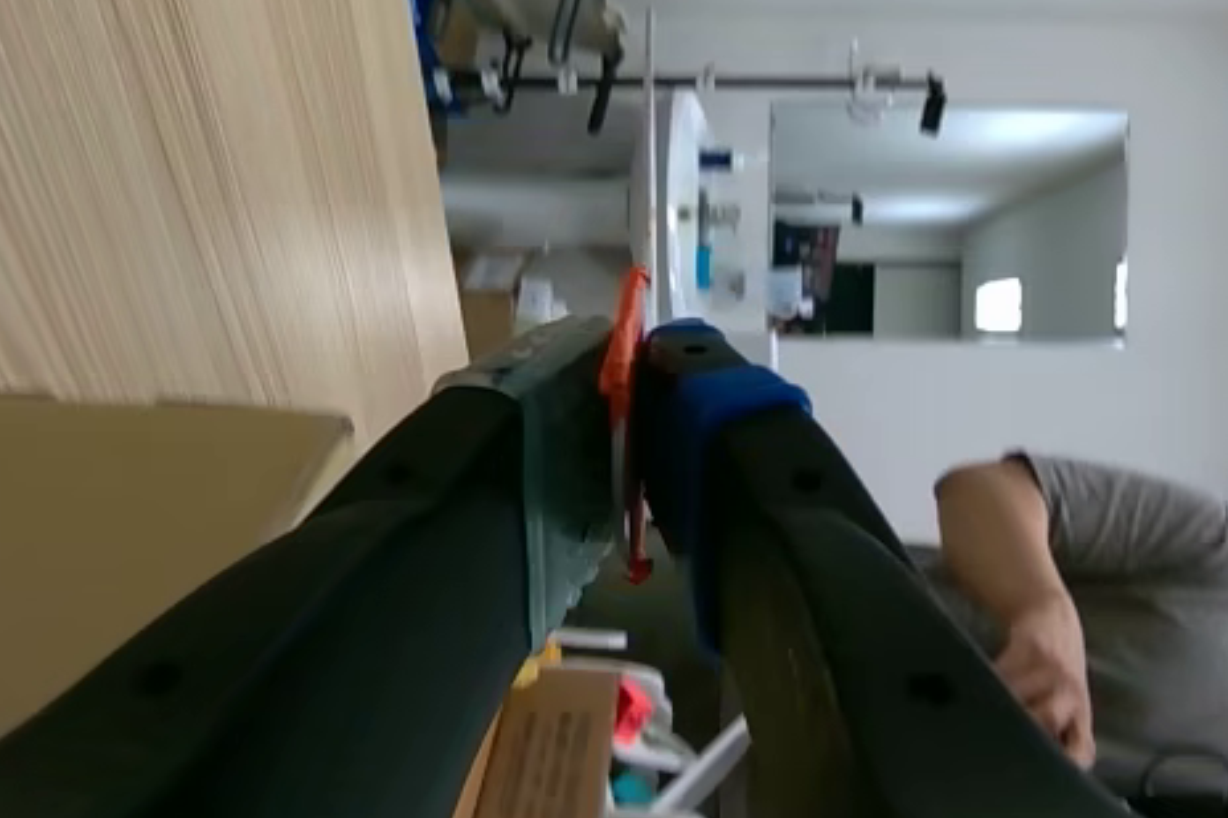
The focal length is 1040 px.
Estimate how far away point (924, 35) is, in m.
2.606
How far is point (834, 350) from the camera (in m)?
2.651
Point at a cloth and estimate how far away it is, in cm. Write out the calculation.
Pixel: (1194, 634)
Edges: (1144, 475), (1219, 786)
Span in pixels = √((1219 - 1144)² + (786 - 475)²) = 320 px
Physical span ≈ 30.2 cm
Distance from the camera = focal length · physical span / span in pixels = 1040 · 30.2 / 320 = 98.2 cm
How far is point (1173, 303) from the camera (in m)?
2.582
